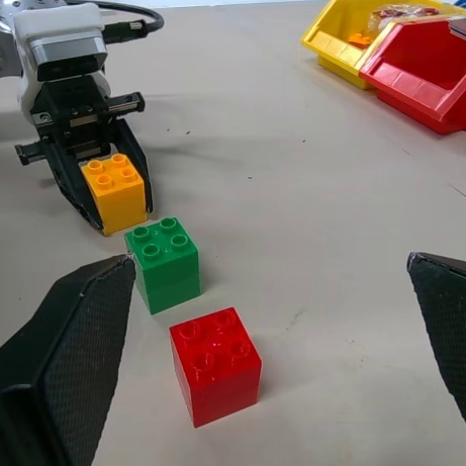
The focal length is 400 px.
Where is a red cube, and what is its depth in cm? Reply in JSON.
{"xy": [215, 363], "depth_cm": 16.1}
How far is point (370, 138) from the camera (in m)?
0.38
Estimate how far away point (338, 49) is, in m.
0.47
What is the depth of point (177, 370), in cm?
18.4
